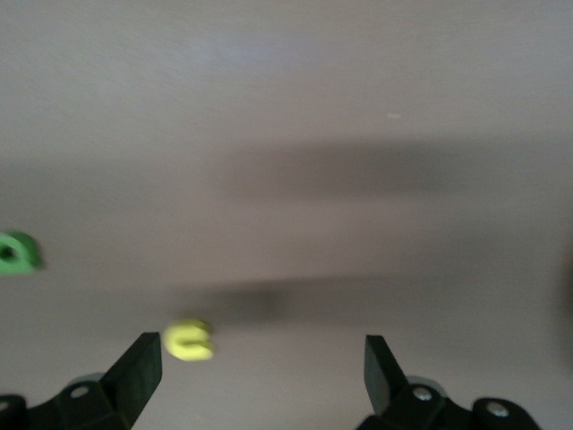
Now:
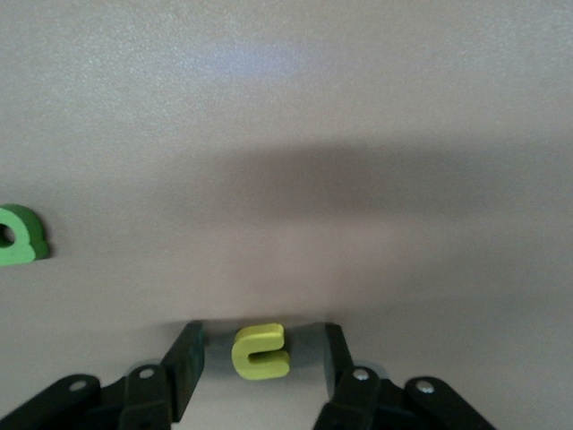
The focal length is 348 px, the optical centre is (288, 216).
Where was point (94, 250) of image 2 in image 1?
[73, 265]
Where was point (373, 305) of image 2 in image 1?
[270, 312]
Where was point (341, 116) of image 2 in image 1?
[244, 184]
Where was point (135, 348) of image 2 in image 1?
[102, 333]
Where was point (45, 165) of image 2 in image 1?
[39, 207]
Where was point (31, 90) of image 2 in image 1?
[31, 157]
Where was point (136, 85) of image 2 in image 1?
[103, 158]
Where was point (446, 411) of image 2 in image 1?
on the gripper
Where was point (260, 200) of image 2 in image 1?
[189, 237]
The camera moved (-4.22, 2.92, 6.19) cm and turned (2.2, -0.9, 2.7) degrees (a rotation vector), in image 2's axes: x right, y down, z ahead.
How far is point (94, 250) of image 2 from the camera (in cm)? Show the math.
Same point in image 1: (73, 265)
Lens distortion: small
With the camera's turn undone = (73, 265) rotated by (-2.2, 0.9, -2.7) degrees = (82, 288)
Parallax in y = 288 − 250 = 38 px
Pixels from centre = 288 − 216 = 72 px
Depth = (focal length × move down − pixels from centre × move ahead) ÷ parallax = (348 × 2.92 − 72 × 6.19) ÷ 38 = (1016.16 − 445.68) ÷ 38 = 570.48 ÷ 38 = 15.0 cm
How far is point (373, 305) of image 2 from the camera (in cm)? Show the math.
Same point in image 1: (270, 312)
Lens distortion: small
With the camera's turn undone = (270, 312) rotated by (-2.2, 0.9, -2.7) degrees = (280, 327)
Parallax in x = 280 − 373 = -93 px
Pixels from centre = 280 − 288 = -8 px
Depth = (focal length × move right − pixels from centre × move ahead) ÷ parallax = (348 × (-4.22) − (-8) × 6.19) ÷ (-93) = (-1468.56 − (-49.52)) ÷ (-93) = -1419.04 ÷ (-93) = 15.3 cm
